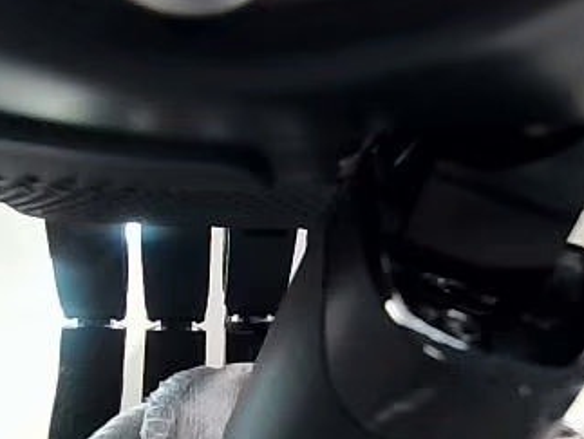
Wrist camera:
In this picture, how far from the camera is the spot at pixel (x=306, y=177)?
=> approximately 2.8 in
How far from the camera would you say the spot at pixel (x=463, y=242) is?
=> approximately 2.6 in
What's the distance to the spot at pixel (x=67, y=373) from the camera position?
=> approximately 5.4 in
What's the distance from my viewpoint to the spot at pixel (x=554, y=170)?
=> approximately 2.6 in
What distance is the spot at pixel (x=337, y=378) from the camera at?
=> approximately 2.6 in
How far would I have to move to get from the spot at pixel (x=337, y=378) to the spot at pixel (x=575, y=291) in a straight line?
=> approximately 1.2 in
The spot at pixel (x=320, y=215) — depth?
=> approximately 3.2 in
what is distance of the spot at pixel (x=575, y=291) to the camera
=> approximately 2.8 in
